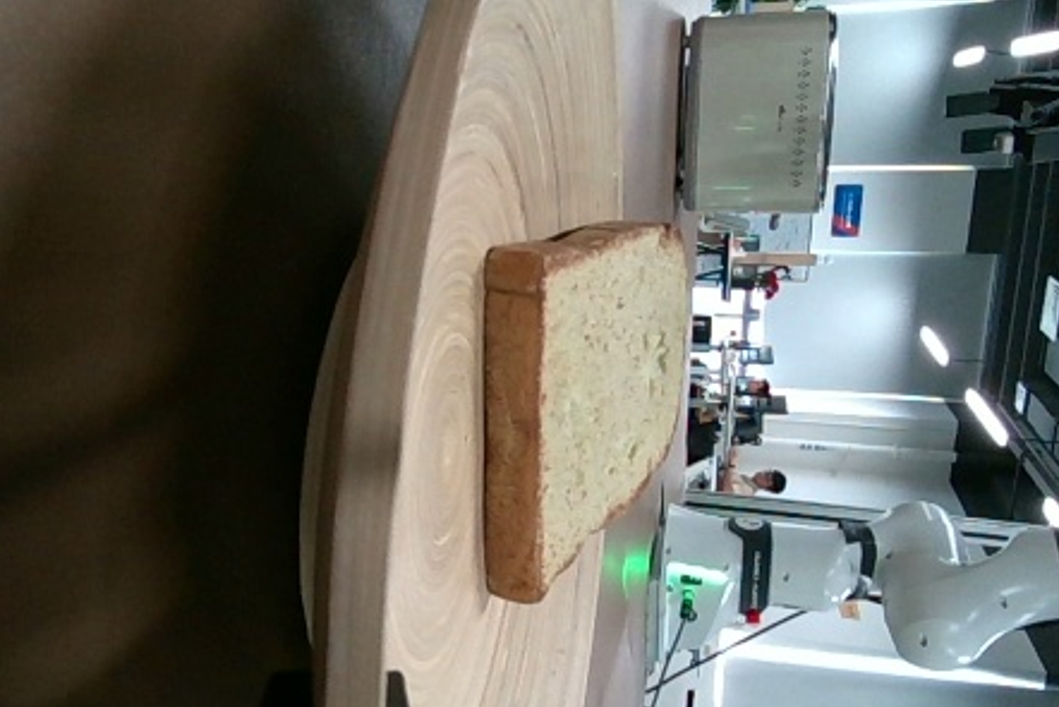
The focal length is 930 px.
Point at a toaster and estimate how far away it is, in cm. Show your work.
Pixel: (758, 111)
Opposite edges: (758, 13), (758, 212)
Size in pixels = 212 − 13 = 199 px
Real size ≈ 23.9 cm
Distance = focal length × real size ÷ size in pixels = 930 × 23.9 ÷ 199 = 111.7 cm
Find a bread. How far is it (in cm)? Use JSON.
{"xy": [585, 399], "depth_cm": 28.8}
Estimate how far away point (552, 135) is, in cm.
28.9
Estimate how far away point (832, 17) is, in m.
1.09
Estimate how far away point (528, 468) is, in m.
0.26
